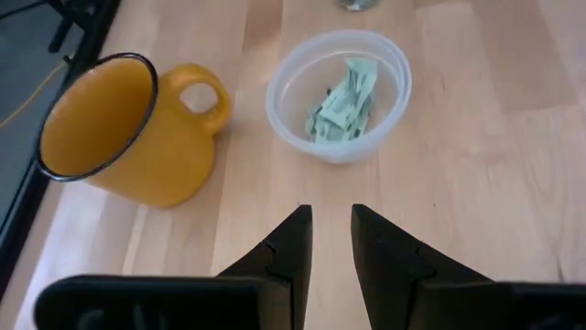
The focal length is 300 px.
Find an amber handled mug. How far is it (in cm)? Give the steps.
Pixel: (157, 165)
Edges: (116, 193), (150, 62)
Span in the image = sqrt((150 - 116)^2 + (193 - 62)^2) = 135 px
Physical span: about 10.3 cm
Distance = focal length * physical span / span in the image = 300 * 10.3 / 135 = 22.9 cm
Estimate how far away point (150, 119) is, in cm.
20.1
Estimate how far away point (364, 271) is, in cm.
8.5
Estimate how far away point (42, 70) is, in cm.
217.3
